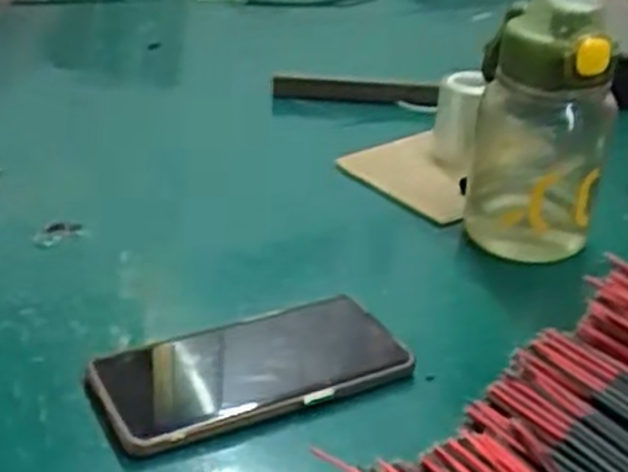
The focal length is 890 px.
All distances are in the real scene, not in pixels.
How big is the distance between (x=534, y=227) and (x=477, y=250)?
0.049m

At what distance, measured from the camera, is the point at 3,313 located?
49.02 inches

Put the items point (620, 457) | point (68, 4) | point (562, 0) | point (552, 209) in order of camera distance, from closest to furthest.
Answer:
point (620, 457), point (562, 0), point (552, 209), point (68, 4)

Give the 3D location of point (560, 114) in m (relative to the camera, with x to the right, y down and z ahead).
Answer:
(0.153, -0.076, 0.552)

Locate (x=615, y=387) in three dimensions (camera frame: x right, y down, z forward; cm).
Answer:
(15.0, 7.6, 44.0)

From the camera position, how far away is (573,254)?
61.7 cm

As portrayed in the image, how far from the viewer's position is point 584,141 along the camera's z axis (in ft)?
1.902

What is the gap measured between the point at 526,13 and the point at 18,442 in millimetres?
403

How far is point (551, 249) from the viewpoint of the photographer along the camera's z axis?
2.026 ft

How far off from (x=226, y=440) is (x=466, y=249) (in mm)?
275

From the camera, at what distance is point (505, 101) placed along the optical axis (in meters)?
0.585

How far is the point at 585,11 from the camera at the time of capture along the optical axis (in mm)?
533

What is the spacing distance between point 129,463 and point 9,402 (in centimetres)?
7.5

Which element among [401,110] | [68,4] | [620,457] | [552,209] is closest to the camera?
[620,457]

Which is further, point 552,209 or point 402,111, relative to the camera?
point 402,111

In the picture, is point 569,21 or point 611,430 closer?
point 611,430

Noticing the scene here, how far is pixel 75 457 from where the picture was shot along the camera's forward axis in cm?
41.7

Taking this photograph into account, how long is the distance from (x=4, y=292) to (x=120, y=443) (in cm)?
88.7

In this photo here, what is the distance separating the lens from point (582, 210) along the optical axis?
58.5cm

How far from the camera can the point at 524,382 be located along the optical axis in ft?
1.454

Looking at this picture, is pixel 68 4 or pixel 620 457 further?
pixel 68 4

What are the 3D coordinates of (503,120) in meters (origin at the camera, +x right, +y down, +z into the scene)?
(0.128, -0.078, 0.600)

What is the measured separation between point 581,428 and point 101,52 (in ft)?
2.427
